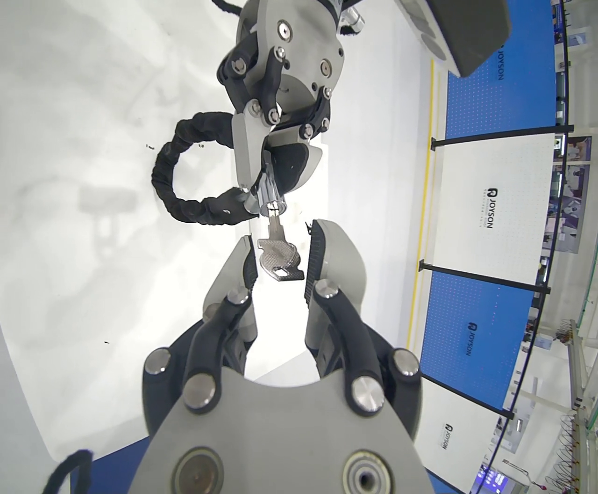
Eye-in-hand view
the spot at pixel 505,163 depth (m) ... 2.16
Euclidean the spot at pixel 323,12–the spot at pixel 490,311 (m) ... 3.30
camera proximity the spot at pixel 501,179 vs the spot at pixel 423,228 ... spot at pixel 501,179
